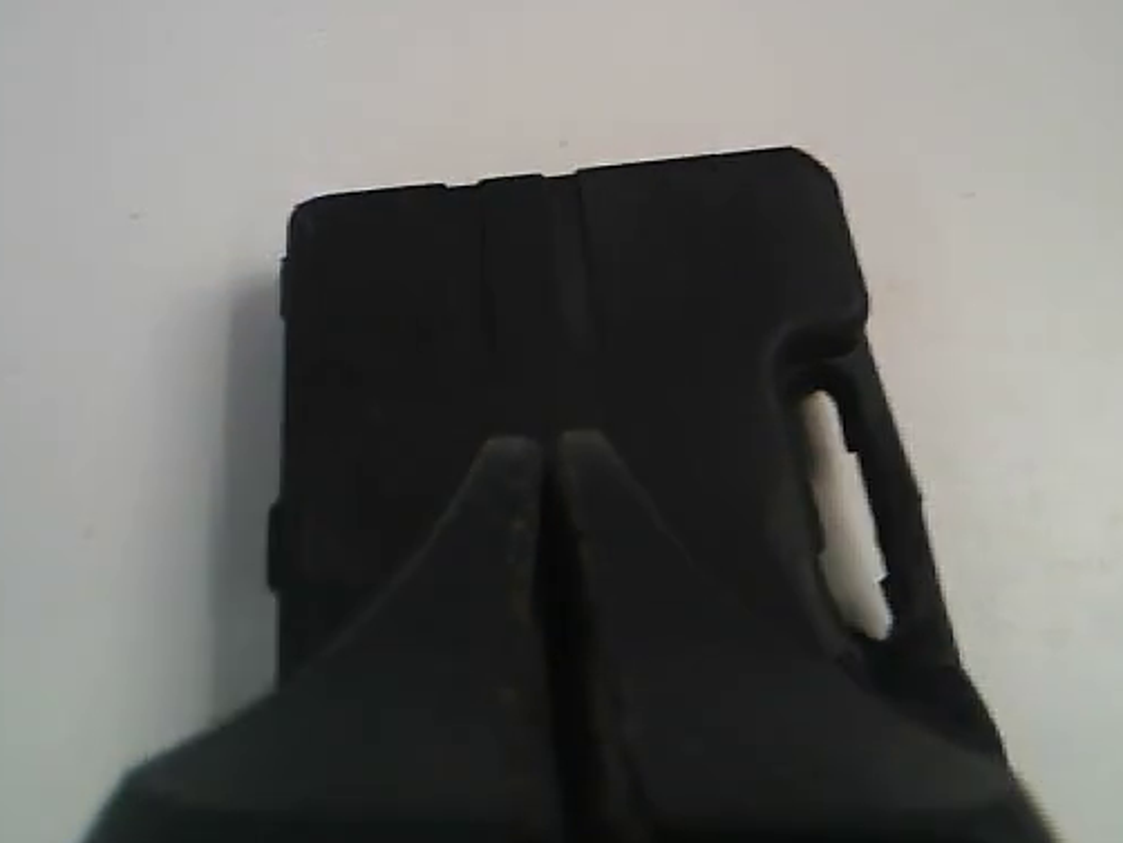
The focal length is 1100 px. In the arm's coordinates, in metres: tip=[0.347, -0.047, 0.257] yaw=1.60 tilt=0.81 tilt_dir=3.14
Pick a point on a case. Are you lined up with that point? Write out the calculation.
Case: pixel (587, 327)
Going straight down, the gripper lands at: (517, 725)
Gap right in the picture ≈ 0.024 m
Gap up in the picture ≈ 0.127 m
Picture right, in the arm's axes = (cos(yaw), sin(yaw)) = (cos(1.60), sin(1.60)) = (-0.029, 1.000)
Picture up, in the arm's axes = (-sin(yaw), cos(yaw)) = (-1.000, -0.029)
Move = gap right * picture right + gap up * picture up = 0.024 * (-0.029, 1.000) + 0.127 * (-1.000, -0.029) = (-0.128, 0.020) m
Goal = tip + move = (0.347, -0.047) + (-0.128, 0.020) = (0.219, -0.027) m
Length of the move = sqrt((-0.128)^2 + 0.020^2) = 0.130 m
Lined up (within 0.02 m)? 0.130 >= 0.02, so no
